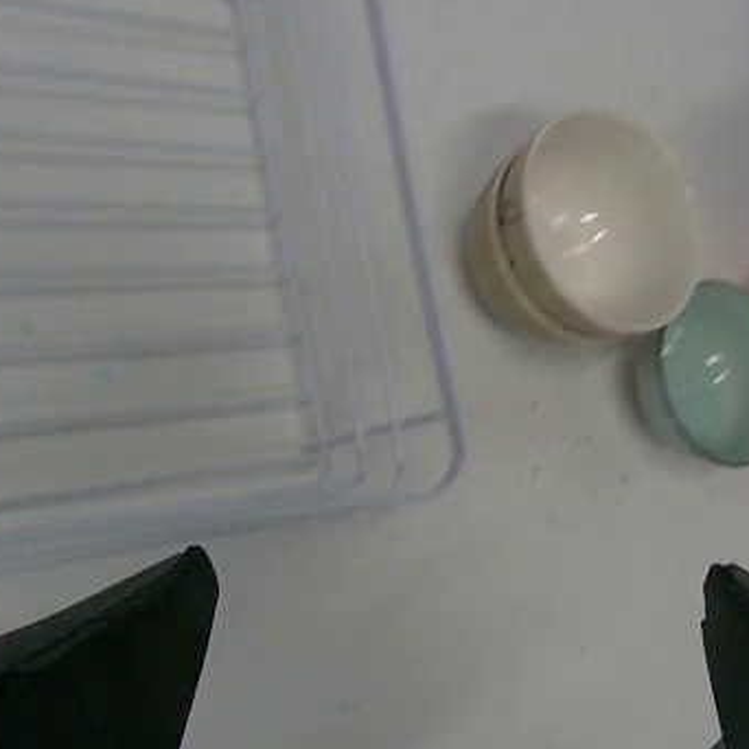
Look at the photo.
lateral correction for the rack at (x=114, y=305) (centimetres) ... left 16.6
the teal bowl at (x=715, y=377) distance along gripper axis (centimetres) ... 31.8
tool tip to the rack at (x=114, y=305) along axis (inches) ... 8.7
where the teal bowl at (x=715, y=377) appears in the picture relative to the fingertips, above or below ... above
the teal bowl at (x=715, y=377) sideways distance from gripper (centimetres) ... right 14.6
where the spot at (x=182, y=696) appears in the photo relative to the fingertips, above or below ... below
